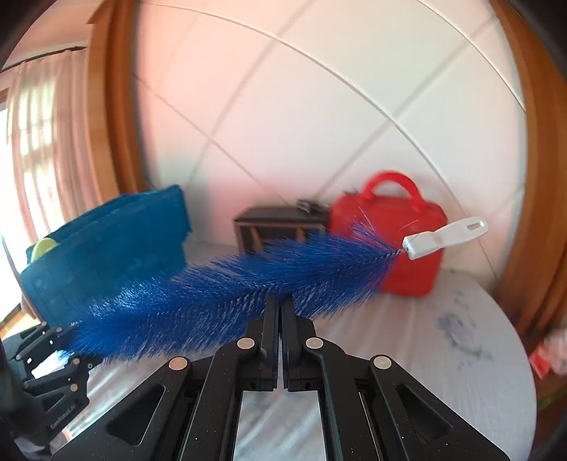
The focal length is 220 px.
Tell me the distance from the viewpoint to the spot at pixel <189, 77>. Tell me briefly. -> The spot at pixel <189, 77> sits about 58.3 cm away.
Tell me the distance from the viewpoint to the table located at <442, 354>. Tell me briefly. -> The table located at <442, 354> sits about 31.4 cm away.
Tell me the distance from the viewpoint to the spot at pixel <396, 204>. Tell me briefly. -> The spot at pixel <396, 204> sits about 45.5 cm away.
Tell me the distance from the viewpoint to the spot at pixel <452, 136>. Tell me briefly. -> The spot at pixel <452, 136> sits about 38.9 cm away.
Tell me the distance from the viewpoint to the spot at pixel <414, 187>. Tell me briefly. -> The spot at pixel <414, 187> sits about 41.6 cm away.
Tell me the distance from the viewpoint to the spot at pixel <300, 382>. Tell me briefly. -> The spot at pixel <300, 382> sits about 6.5 cm away.
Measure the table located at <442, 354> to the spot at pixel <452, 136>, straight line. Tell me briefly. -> Roughly 52.6 cm.
